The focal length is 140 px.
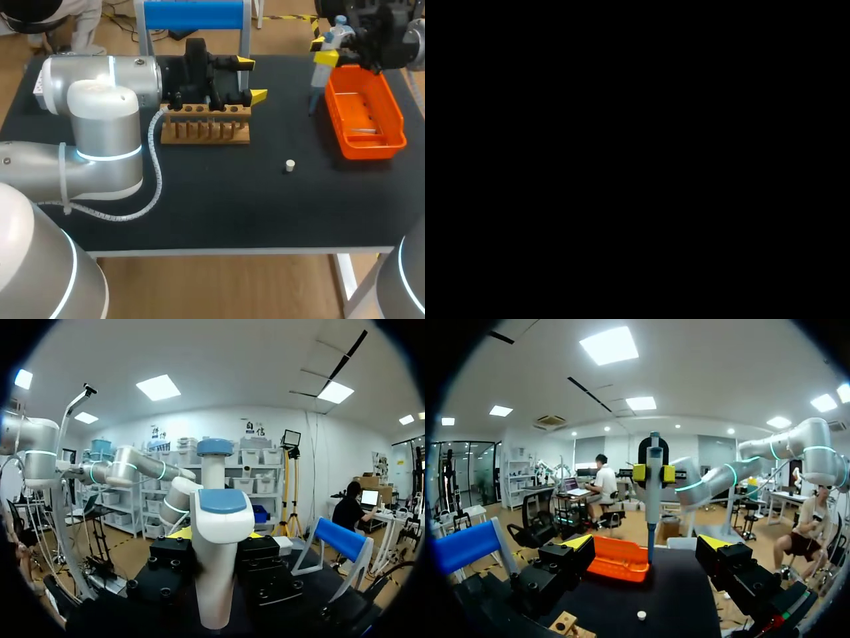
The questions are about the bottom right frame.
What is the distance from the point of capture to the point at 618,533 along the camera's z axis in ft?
8.00

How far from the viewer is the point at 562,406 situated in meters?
2.48

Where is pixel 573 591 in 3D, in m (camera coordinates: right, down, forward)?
(-0.225, 0.340, 0.314)

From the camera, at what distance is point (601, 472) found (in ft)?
7.81

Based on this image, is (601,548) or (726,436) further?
(726,436)

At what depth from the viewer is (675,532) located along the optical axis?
7.225 feet

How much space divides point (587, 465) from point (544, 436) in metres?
2.33

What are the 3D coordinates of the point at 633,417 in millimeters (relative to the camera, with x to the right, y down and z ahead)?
(-290, -1890, 3596)

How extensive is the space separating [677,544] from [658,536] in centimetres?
74.3

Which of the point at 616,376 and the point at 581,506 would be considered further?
the point at 581,506

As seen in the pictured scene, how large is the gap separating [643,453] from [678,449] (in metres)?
5.09

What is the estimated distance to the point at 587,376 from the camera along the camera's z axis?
160.6cm

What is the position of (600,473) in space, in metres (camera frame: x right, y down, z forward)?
(-0.761, -0.201, 2.380)

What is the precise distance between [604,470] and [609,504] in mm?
625

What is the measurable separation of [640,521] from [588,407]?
295.2 centimetres

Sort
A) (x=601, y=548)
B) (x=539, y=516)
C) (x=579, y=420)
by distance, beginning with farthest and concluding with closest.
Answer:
(x=579, y=420), (x=539, y=516), (x=601, y=548)

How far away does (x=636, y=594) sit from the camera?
0.34m

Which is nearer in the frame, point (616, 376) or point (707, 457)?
point (616, 376)

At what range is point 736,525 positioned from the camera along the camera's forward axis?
2.59m

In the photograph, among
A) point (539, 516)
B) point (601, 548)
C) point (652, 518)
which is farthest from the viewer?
point (539, 516)

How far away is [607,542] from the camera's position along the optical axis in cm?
54.8

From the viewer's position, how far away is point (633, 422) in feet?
12.76

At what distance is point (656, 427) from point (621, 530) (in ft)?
11.25
